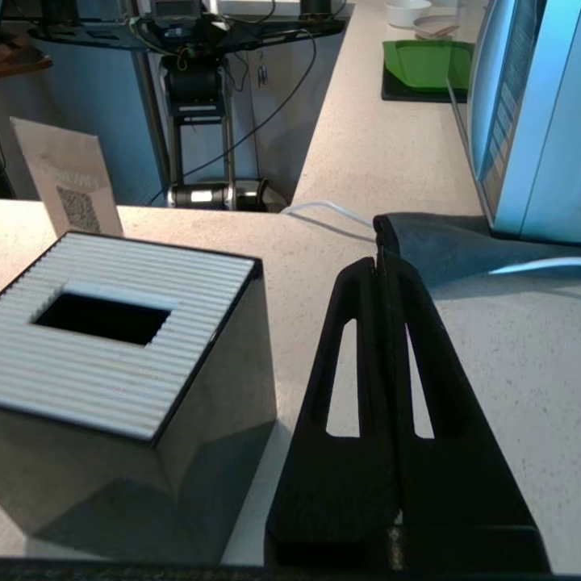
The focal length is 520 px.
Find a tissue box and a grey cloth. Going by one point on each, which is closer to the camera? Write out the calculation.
Tissue box: pixel (94, 394), depth ≈ 22.8 cm
Grey cloth: pixel (449, 247), depth ≈ 49.7 cm
Comparison: 22.8 < 49.7
Closer: tissue box
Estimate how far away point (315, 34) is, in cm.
129.4
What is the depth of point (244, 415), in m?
0.317
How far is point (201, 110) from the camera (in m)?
1.302
